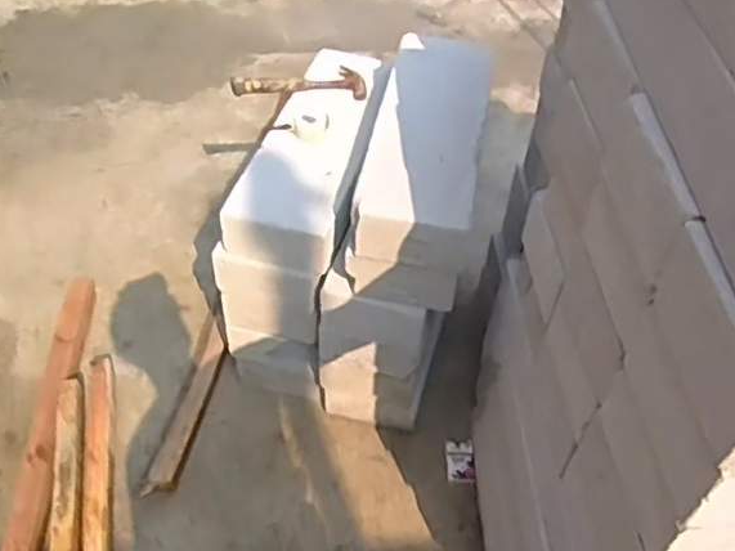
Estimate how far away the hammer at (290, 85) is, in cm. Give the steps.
Edge pixels: (230, 80), (366, 85)
Physical size across the view: about 29.3 cm
Apparent size = sqrt((366 - 230)^2 + (85 - 80)^2) = 136 px
Focal length: about 750 px
Distance from the camera = focal length * physical size / apparent size = 750 * 29.3 / 136 = 161.6 cm
